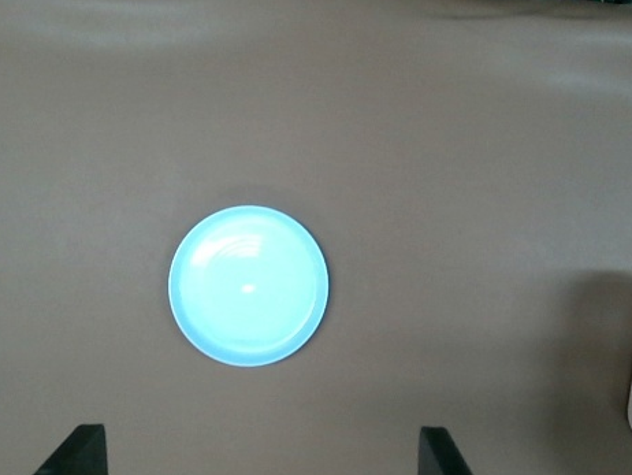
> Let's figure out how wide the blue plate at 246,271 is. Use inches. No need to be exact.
My estimate is 7 in.
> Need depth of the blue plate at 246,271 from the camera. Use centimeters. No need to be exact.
Estimated at 63 cm.
